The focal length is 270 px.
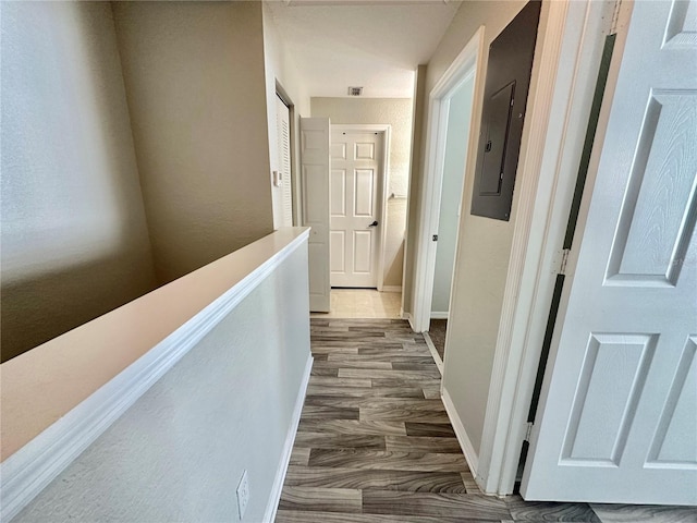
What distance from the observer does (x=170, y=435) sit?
507 mm

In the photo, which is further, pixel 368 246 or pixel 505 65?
pixel 368 246

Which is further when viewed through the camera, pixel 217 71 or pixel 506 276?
pixel 217 71

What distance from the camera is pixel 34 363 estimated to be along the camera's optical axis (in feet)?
1.24

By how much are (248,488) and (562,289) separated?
1.25 metres

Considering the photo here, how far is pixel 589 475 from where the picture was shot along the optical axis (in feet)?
3.65

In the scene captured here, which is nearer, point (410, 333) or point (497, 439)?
point (497, 439)

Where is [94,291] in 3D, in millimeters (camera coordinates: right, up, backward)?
(-1326, -156, -1410)

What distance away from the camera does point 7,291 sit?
3.40ft

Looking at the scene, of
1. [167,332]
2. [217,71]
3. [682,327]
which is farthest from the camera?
[217,71]

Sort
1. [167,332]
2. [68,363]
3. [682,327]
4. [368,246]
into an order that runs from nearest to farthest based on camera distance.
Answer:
[68,363] < [167,332] < [682,327] < [368,246]

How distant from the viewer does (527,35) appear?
0.94 metres

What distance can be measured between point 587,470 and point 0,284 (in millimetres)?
2411

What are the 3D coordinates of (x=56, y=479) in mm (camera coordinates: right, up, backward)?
(-332, -248, -307)

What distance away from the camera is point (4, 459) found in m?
0.24

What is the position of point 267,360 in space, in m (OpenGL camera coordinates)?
(-0.32, -0.39, -1.06)

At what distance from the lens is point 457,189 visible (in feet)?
8.50

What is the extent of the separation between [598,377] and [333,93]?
3.30 meters

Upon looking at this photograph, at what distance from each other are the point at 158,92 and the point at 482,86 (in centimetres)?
183

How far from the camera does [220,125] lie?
5.46ft

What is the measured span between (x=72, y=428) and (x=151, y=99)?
1978mm

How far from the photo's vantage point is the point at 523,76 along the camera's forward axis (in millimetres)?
969

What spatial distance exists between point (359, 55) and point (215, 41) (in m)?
1.13
